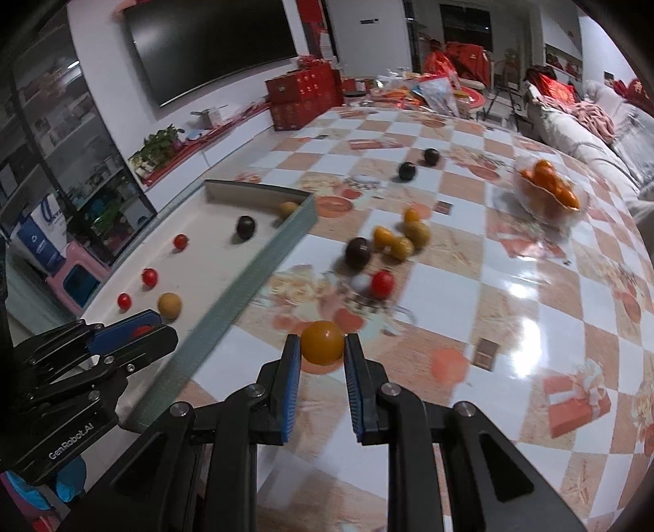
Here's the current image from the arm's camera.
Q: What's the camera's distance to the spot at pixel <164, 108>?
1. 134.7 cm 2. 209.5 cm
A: 1
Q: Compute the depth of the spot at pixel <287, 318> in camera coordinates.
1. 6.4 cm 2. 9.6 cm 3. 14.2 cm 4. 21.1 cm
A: 4
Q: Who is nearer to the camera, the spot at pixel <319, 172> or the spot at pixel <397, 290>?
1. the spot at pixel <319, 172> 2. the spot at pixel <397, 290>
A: 2
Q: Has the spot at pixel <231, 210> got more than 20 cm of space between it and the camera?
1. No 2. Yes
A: 2
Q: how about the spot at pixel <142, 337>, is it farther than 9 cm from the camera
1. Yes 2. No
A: 1
